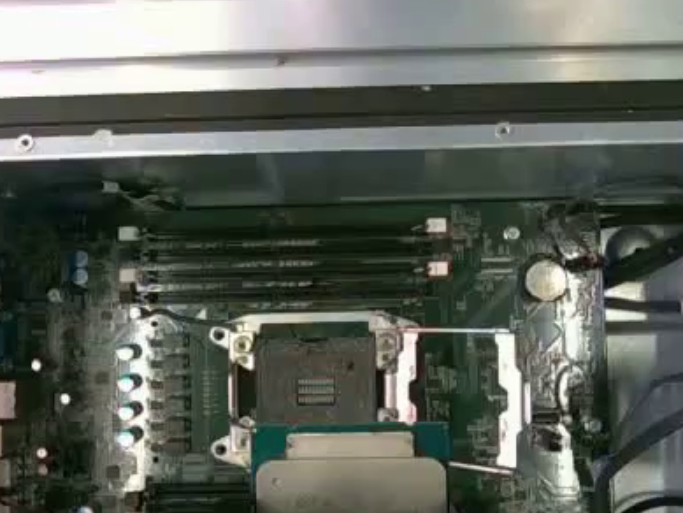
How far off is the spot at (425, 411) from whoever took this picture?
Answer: The distance from the camera to the spot at (425, 411) comes out to 13.4 inches.
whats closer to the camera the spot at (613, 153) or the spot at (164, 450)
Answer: Measured from the camera, the closer of the spot at (613, 153) and the spot at (164, 450) is the spot at (613, 153).
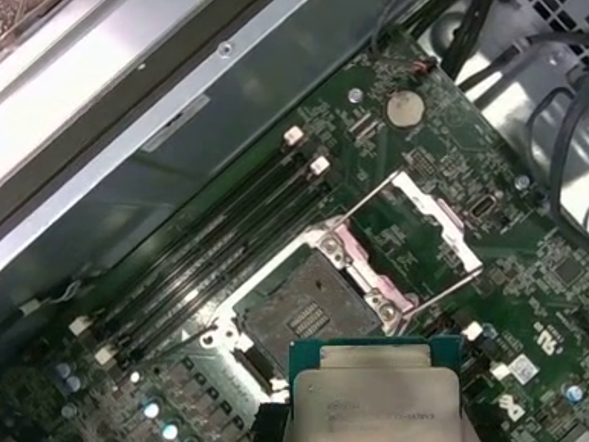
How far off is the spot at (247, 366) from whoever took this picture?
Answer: The distance from the camera to the spot at (247, 366) comes out to 12.8 inches.
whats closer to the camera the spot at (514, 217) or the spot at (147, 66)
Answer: Measured from the camera, the closer of the spot at (514, 217) and the spot at (147, 66) is the spot at (147, 66).
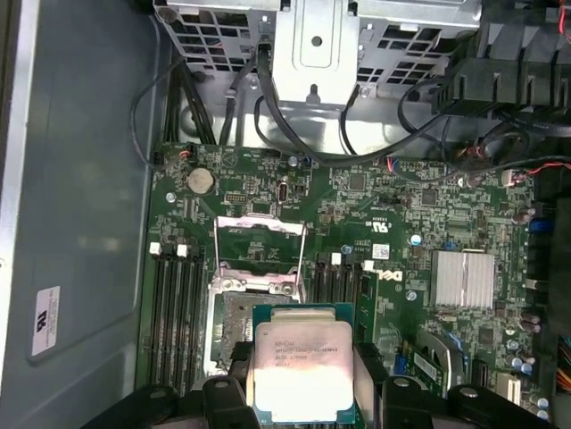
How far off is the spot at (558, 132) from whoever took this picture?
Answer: The distance from the camera to the spot at (558, 132) comes out to 7.8 inches.
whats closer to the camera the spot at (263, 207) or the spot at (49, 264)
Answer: Measured from the camera, the closer of the spot at (263, 207) and the spot at (49, 264) is the spot at (49, 264).
